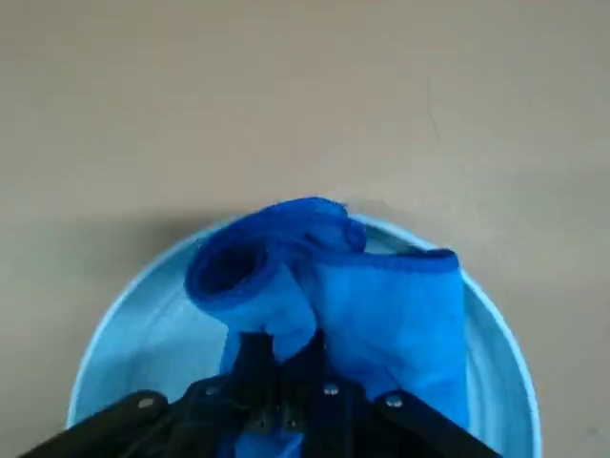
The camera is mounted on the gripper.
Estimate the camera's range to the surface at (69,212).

18.3 cm

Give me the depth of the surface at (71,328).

18.2 cm

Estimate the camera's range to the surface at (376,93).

18.1 cm

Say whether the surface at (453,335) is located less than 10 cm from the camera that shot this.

no

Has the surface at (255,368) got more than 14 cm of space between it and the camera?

no

